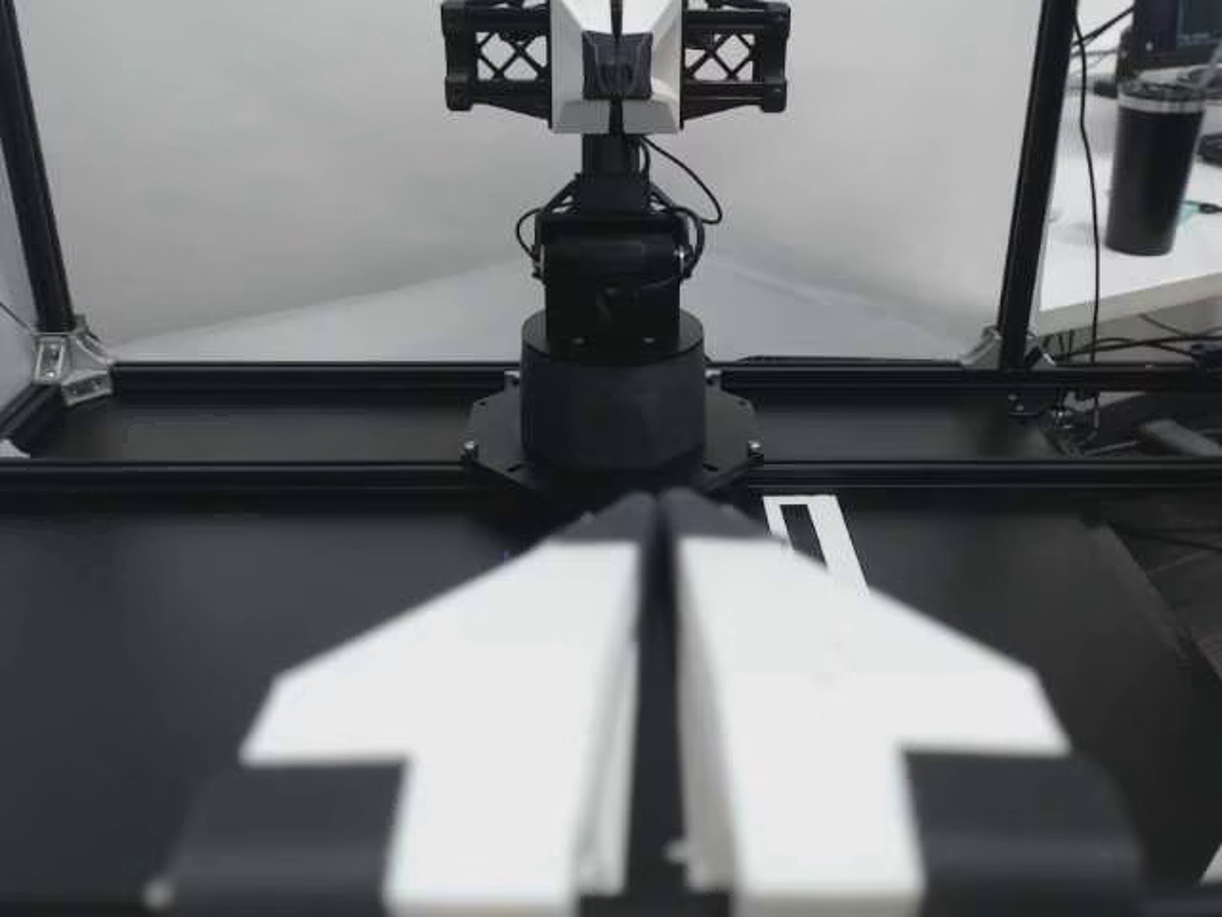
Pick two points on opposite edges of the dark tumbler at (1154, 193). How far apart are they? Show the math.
Actual span ≈ 16.5 cm
Edges: (1149, 254), (1163, 84)
Apparent span = √((1163 − 1149)² + (254 − 84)²) = 171 px
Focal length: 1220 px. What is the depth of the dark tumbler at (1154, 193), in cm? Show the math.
Distance = focal length × actual span / apparent span = 1220 × 16.5 / 171 = 117.7 cm
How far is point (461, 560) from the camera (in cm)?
68.1
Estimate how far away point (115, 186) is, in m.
0.922
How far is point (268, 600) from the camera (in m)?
0.647
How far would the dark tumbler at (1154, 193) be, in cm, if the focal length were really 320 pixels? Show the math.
Distance = focal length × actual span / apparent span = 320 × 16.5 / 171 = 30.9 cm
